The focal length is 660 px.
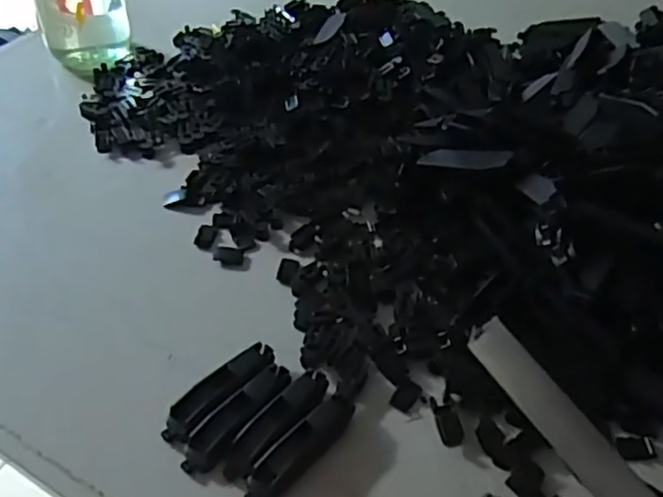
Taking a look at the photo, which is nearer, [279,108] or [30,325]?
[30,325]

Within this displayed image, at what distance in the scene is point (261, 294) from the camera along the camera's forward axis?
43.7 cm

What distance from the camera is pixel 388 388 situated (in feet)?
1.298

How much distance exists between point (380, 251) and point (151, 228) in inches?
6.51

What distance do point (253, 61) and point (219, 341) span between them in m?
0.300

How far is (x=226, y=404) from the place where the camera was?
365 millimetres

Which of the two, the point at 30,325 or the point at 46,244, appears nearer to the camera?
the point at 30,325

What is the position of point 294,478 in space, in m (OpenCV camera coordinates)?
(-0.019, 0.122, 0.350)

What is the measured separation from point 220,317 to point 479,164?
205 millimetres

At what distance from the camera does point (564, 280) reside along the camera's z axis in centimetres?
41.2

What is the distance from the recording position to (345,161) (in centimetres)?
52.4

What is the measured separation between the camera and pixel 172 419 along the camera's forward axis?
0.364 metres

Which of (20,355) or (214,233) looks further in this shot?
(214,233)

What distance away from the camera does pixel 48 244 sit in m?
0.462

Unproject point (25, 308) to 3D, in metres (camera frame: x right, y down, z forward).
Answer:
(-0.196, 0.038, 0.426)

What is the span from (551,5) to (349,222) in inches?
20.07

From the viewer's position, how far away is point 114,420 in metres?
0.373

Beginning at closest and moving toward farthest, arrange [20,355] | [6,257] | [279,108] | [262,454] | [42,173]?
[262,454], [20,355], [6,257], [42,173], [279,108]

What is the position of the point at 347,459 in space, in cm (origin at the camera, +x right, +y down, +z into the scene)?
(0.9, 11.5, 36.1)

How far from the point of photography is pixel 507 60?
61.3 centimetres

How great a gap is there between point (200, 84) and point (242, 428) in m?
0.336

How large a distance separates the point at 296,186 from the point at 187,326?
0.470 ft

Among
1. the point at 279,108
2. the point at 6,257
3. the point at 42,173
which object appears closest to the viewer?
the point at 6,257
